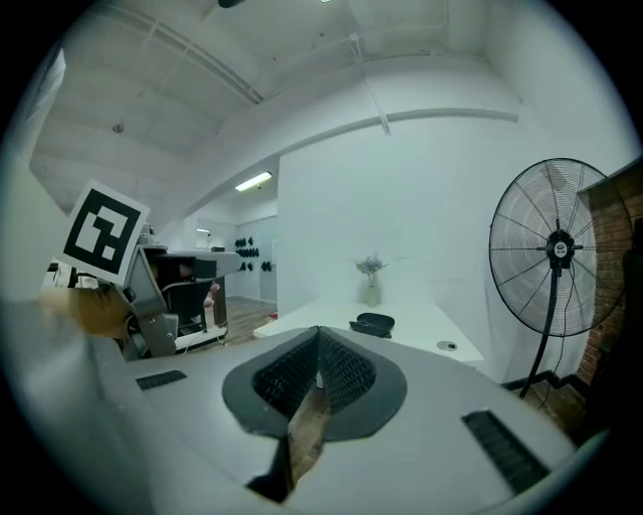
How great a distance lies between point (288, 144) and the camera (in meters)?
1.29

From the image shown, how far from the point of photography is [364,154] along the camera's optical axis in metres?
1.02

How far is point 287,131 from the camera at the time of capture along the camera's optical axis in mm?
1316

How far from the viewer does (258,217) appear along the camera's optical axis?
4029 mm

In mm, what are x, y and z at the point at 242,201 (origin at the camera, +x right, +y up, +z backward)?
(-2396, 1632, -4173)

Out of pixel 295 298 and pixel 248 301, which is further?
pixel 248 301

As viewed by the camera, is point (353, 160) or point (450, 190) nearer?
point (450, 190)

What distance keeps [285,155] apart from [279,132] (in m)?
0.35

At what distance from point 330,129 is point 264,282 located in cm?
369.5

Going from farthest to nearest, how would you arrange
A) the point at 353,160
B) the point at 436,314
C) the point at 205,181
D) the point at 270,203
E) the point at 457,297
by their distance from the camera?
the point at 270,203, the point at 205,181, the point at 353,160, the point at 457,297, the point at 436,314

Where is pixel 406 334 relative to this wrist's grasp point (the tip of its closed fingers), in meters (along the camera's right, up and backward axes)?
(0.326, -0.244, -0.383)

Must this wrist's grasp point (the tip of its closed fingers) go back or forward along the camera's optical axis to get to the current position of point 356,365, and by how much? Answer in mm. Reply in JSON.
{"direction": "back", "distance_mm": 35}

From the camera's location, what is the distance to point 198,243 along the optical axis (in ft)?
12.55

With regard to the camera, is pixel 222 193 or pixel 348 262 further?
pixel 222 193

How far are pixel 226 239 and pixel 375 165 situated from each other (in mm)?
4998

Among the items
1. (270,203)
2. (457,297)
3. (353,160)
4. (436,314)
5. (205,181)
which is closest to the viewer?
(436,314)

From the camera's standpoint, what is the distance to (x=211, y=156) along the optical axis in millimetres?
2110

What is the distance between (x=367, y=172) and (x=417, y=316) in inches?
38.82

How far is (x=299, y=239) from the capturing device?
123.4 centimetres

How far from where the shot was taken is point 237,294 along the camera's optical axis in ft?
14.51

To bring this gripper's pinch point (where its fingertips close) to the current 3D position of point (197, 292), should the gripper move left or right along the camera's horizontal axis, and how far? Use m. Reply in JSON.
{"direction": "left", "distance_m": 0.135}

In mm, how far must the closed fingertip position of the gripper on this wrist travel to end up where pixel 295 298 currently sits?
1184

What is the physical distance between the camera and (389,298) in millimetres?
919

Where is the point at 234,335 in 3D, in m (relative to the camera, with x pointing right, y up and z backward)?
(-1.304, -1.203, -1.943)

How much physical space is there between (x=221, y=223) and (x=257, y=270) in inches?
81.14

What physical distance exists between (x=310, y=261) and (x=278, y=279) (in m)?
0.37

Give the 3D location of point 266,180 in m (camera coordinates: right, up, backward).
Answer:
(-1.361, 1.861, -3.435)
